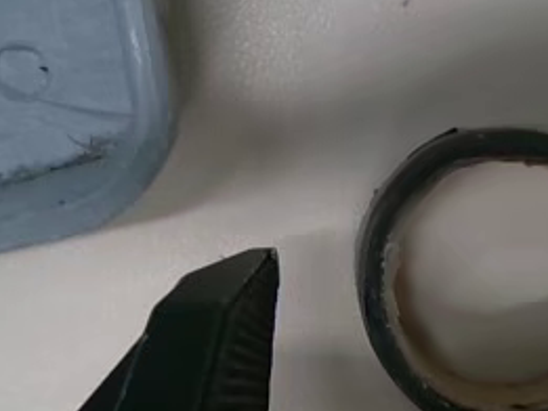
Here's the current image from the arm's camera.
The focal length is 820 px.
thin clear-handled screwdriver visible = False
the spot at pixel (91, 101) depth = 4.1 inches
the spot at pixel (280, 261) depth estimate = 4.3 inches
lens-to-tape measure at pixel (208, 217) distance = No tape measure visible
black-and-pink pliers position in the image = Not visible
